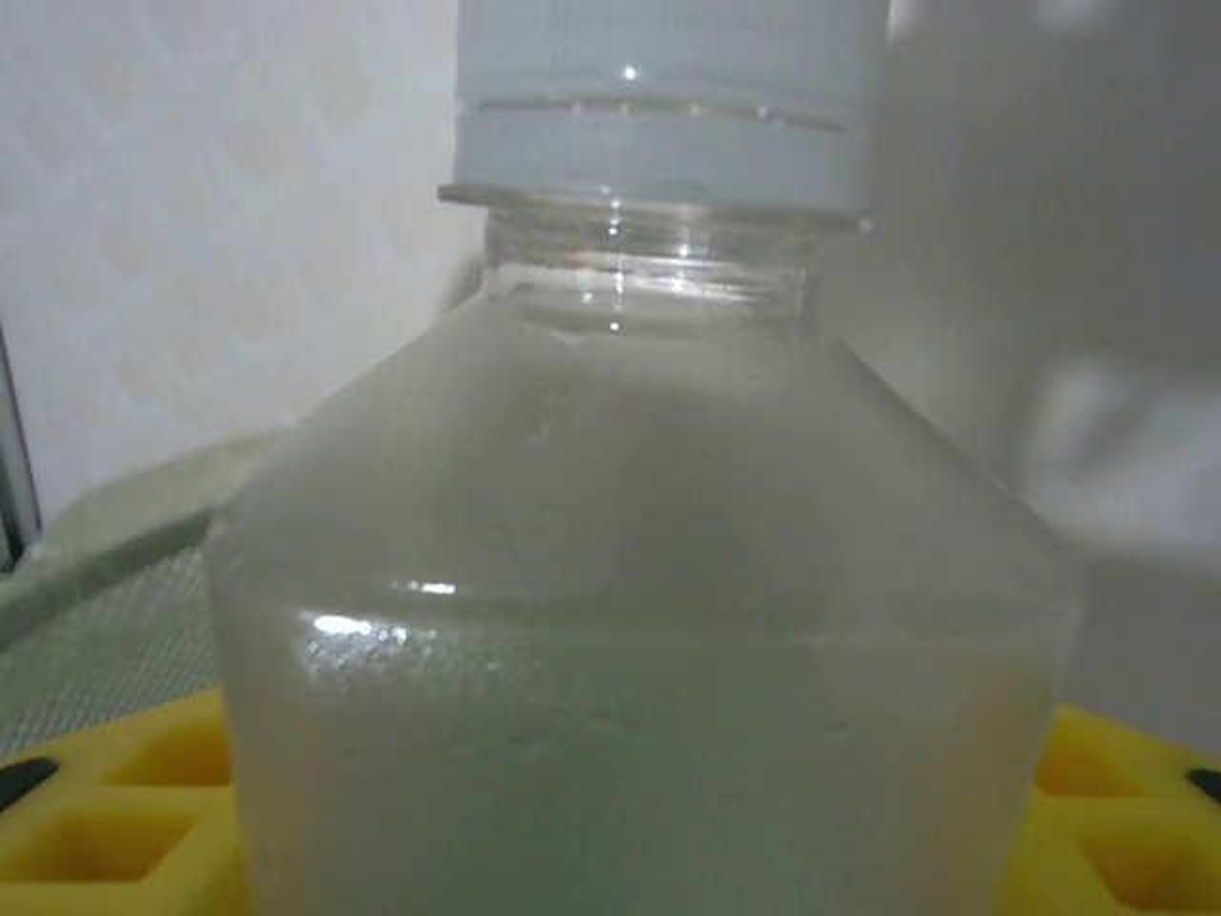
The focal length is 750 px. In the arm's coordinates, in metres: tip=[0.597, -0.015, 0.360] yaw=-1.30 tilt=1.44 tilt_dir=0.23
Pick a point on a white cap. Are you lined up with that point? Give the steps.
White cap: at (664, 115)
Where the gripper would land if it went straight down: (615, 687)
Error right in the picture: about -0.017 m (measured parallel to the ground, though from here the point appears right of the landing spot)
Error up in the picture: about 0.019 m
Picture right, in the arm's axes = (cos(yaw), sin(yaw)) = (cos(-1.30), sin(-1.30)) = (0.267, -0.964)
Picture up, in the arm's axes = (-sin(yaw), cos(yaw)) = (0.964, 0.267)
Move = error right * picture right + error up * picture up = -0.017 * (0.267, -0.964) + 0.019 * (0.964, 0.267) = (0.014, 0.021) m
Target = tip + move = (0.597, -0.015) + (0.014, 0.021) = (0.611, 0.006) m
Length of the move = sqrt(0.014^2 + 0.021^2) = 0.025 m
Lined up (within 0.02 m)? 0.025 >= 0.02, so no
